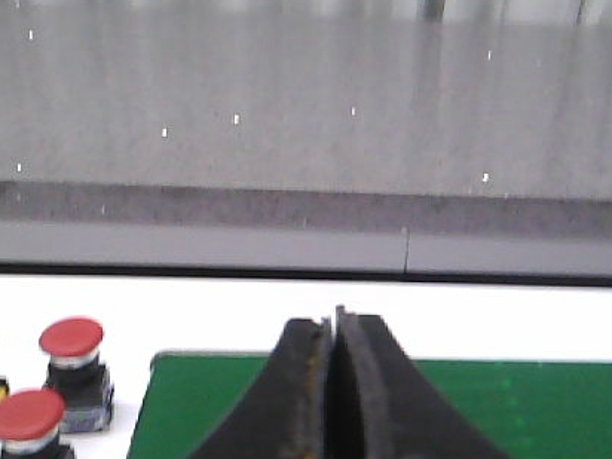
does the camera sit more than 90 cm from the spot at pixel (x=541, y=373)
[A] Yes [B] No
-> [B]
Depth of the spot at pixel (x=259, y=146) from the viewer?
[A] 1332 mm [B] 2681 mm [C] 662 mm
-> [C]
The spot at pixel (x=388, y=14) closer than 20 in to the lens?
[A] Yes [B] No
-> [B]
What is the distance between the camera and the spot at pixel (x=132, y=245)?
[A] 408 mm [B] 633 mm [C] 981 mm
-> [B]
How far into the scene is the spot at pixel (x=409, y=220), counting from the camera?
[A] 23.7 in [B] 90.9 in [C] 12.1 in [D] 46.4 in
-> [A]
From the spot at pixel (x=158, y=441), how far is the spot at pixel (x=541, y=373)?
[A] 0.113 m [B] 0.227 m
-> [B]
